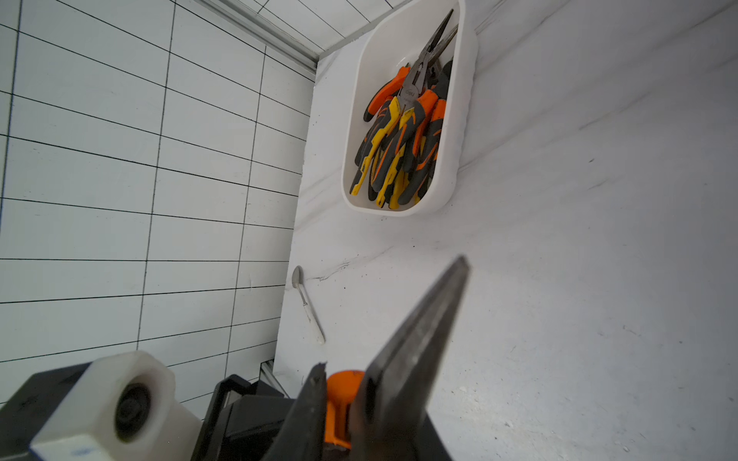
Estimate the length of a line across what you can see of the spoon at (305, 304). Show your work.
Physical size: about 15.8 cm
Opposite edges: (294, 268), (318, 342)
Size in the image = sqrt((318 - 294)^2 + (342 - 268)^2) = 78 px
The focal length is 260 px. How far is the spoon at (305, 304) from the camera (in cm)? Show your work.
Depth = focal length * physical size / size in the image = 260 * 15.8 / 78 = 52.7 cm
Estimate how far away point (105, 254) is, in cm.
44.9
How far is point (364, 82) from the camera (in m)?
0.386
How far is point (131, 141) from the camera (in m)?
0.455
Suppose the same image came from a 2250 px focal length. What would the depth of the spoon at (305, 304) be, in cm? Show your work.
Depth = focal length * physical size / size in the image = 2250 * 15.8 / 78 = 455.8 cm
